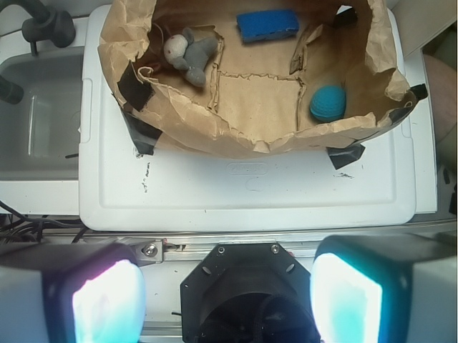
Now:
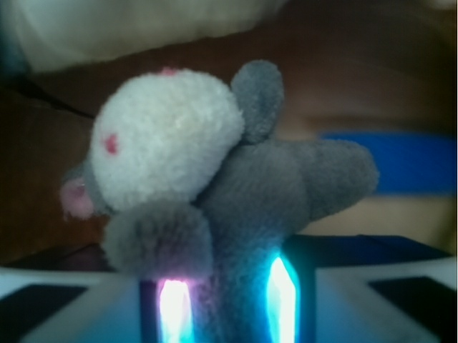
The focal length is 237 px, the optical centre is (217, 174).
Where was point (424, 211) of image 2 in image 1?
[281, 42]
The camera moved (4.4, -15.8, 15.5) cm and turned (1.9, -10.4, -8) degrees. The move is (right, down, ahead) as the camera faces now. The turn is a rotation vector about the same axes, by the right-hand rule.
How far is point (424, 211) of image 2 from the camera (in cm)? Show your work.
Match in image 1: (281, 42)
Lens distortion: too large to triangulate
Depth by eye ≈ 11.5 cm
